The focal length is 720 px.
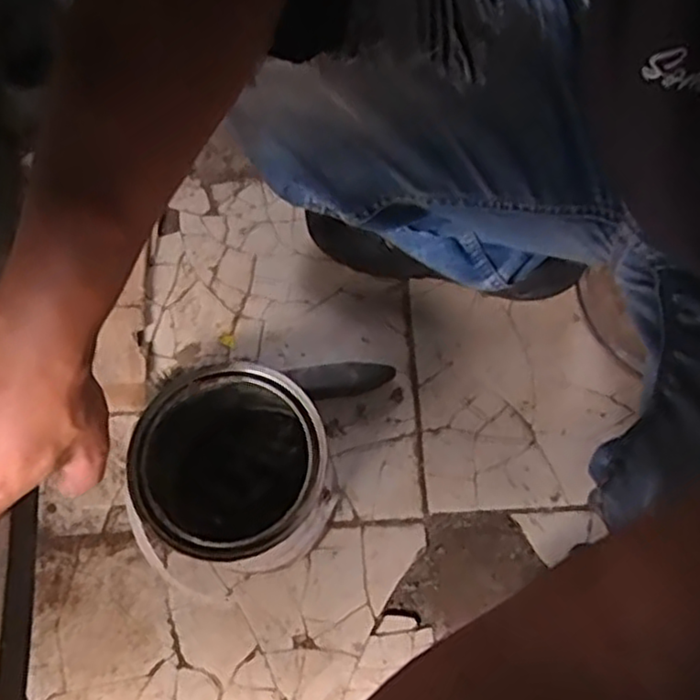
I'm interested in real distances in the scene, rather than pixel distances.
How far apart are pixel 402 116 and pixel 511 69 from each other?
0.071 metres

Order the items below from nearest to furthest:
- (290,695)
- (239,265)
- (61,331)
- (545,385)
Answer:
(61,331)
(290,695)
(545,385)
(239,265)

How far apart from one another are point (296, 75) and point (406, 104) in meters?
0.061

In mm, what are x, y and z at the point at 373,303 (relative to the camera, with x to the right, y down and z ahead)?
(24, -48, 745)

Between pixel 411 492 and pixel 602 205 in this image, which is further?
pixel 411 492

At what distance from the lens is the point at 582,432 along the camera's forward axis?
2.247 ft

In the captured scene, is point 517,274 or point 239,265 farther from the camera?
point 239,265

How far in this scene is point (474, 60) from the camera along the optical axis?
382 millimetres

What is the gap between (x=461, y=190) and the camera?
0.429 meters

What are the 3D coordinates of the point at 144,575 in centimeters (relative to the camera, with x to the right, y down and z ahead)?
(-18.9, 20.8, 65.9)

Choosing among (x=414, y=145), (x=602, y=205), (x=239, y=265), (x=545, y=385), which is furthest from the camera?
(x=239, y=265)

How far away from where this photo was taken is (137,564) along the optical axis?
0.662 m

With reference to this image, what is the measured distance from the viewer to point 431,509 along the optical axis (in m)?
0.670

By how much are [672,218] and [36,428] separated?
1.064 ft

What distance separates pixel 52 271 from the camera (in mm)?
339

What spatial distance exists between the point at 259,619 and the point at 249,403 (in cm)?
19.5

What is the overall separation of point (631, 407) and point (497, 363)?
13.3cm

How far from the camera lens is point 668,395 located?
0.314 meters

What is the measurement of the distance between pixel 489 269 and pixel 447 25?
28.0 centimetres

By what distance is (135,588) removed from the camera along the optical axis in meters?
0.656

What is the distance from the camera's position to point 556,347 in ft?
2.330

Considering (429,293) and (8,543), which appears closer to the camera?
(8,543)

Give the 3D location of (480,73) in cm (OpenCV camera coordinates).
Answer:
(7.0, -14.8, 38.5)
